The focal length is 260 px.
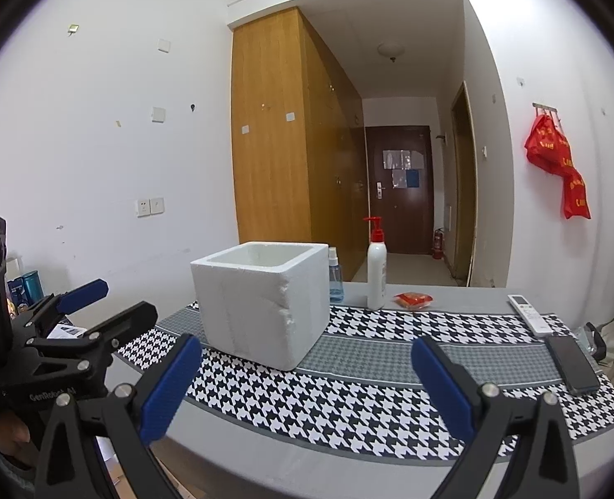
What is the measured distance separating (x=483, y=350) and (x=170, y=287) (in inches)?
56.82

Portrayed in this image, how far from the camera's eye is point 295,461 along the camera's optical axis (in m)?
0.192

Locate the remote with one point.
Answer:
(530, 314)

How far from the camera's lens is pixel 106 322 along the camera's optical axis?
0.353ft

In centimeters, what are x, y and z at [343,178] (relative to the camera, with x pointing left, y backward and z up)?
(-35.7, -243.0, 70.6)

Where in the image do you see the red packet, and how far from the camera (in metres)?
(412, 300), 0.516 metres

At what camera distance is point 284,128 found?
1565mm

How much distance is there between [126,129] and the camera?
3.057 feet

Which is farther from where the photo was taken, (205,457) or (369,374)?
(369,374)

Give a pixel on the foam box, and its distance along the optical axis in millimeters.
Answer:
[260, 302], 334 millimeters

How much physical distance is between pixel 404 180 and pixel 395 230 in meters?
0.804

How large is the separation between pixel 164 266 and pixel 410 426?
1.377 meters

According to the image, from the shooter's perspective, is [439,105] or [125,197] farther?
[439,105]

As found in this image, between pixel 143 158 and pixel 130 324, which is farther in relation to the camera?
pixel 143 158

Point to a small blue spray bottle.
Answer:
(335, 278)

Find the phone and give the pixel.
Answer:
(571, 364)

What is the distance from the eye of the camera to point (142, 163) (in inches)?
42.00

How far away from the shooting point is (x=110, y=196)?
2.994 feet

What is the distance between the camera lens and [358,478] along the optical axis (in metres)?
0.166

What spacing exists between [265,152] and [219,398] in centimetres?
162.9

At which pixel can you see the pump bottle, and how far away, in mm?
(377,271), 512 mm

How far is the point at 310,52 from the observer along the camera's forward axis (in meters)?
1.552

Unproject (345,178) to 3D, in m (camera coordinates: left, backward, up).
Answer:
(-0.394, -2.509, 0.730)
